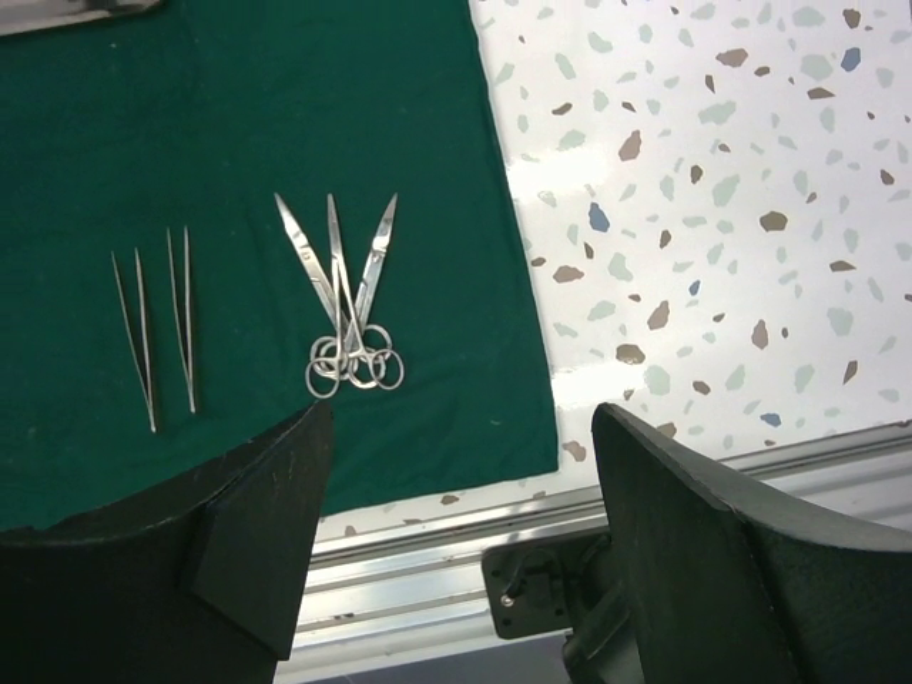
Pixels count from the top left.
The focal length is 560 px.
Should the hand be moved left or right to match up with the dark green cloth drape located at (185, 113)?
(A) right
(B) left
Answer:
(B) left
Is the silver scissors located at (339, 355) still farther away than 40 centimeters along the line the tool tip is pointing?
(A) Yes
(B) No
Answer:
(B) No
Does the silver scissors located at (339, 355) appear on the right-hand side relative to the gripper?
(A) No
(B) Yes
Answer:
(A) No
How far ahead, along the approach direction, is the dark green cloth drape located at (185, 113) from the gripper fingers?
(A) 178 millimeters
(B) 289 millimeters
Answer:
(B) 289 millimeters
